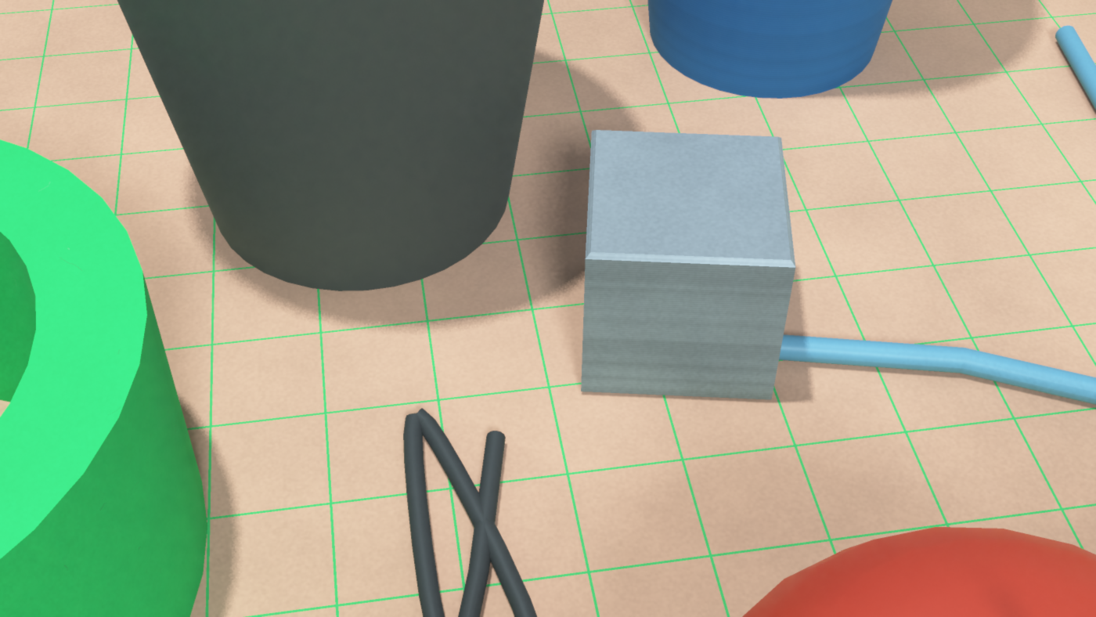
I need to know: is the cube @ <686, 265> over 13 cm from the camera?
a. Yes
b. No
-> a
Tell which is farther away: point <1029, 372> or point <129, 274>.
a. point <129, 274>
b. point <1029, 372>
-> b
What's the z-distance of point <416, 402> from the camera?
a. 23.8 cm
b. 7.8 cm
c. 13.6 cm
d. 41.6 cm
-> a
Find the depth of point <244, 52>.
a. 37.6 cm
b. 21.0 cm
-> b
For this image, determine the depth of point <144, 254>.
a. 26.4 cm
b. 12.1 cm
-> a
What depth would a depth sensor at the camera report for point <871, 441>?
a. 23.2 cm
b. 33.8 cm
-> a
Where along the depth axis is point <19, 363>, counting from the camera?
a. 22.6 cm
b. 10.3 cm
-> a
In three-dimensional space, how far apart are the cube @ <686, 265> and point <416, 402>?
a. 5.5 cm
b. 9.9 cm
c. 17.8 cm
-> a
